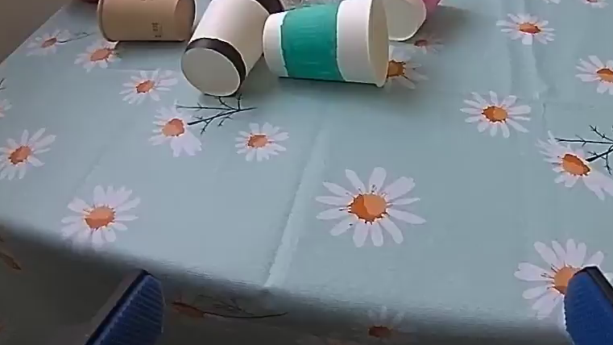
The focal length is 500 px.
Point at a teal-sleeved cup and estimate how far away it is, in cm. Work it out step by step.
Position in the image: (333, 40)
Endpoints: (326, 4), (326, 79)
Size in the image = 79 - 4 = 75 px
Real size: about 5.9 cm
Distance from the camera = focal length * real size / size in the image = 500 * 5.9 / 75 = 39.3 cm
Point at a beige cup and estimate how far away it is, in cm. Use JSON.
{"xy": [132, 8], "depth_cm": 44.5}
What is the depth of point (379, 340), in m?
0.270
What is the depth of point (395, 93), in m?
0.400
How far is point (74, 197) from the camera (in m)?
0.322
